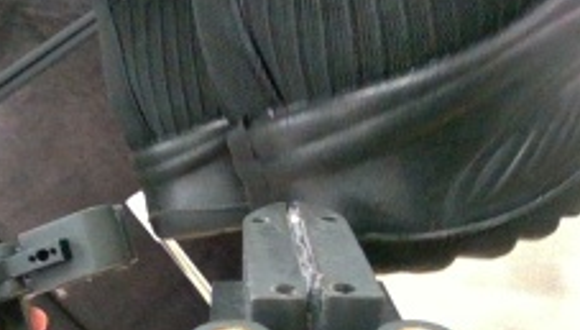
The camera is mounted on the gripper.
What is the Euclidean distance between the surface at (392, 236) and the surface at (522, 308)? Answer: 27.4 cm
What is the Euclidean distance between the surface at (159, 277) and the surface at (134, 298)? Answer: 8.0 cm
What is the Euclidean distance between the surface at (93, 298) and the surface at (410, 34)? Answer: 126.3 cm
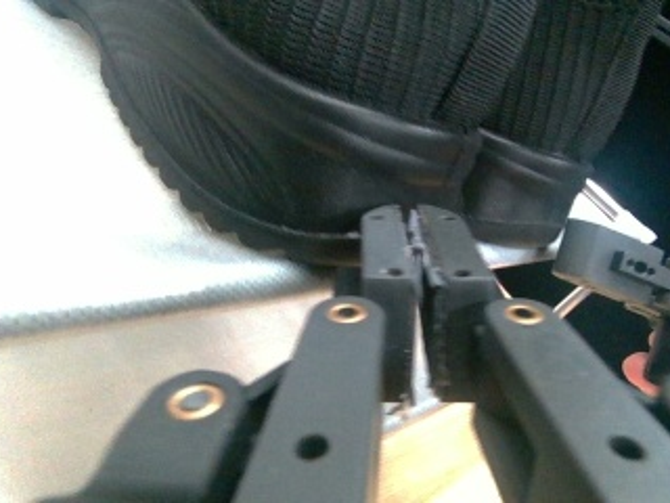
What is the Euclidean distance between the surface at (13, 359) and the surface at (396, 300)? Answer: 25.7 cm
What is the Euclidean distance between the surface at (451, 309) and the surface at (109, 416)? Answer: 23.9 cm
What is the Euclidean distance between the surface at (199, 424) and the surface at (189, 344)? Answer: 26.8 cm
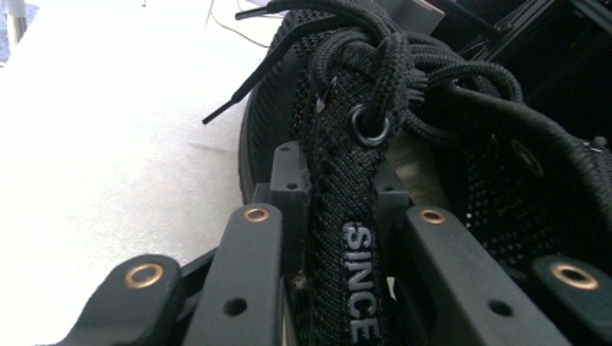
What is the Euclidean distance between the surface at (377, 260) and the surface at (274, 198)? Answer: 2.9 cm
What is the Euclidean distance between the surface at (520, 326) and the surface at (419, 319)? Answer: 2.2 cm
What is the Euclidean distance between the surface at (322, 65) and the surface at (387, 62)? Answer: 1.9 cm
